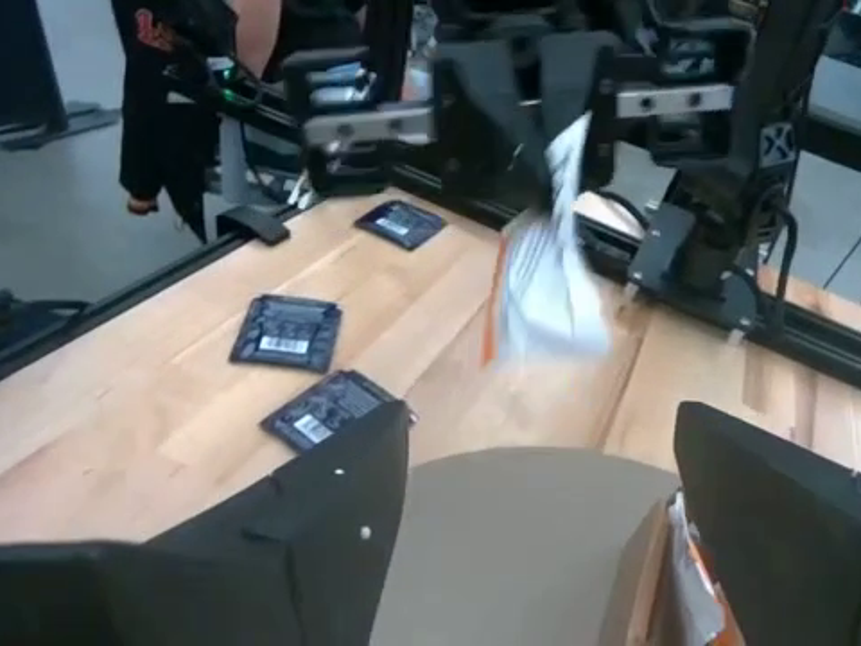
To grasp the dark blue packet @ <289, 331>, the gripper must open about 6.4 cm.
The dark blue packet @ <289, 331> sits 41.7 cm from the camera.
